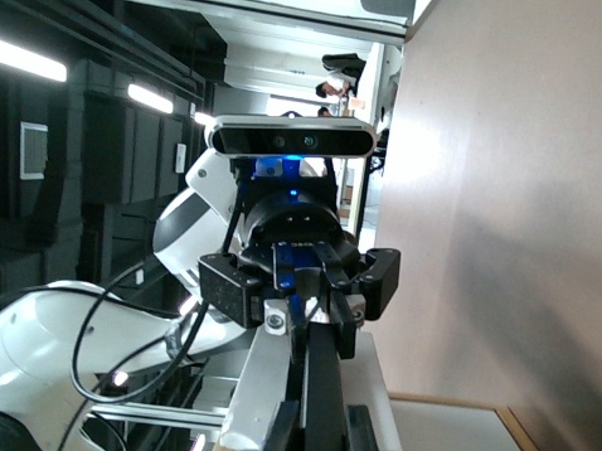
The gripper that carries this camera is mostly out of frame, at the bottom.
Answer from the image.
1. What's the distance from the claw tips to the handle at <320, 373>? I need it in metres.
0.020 metres.
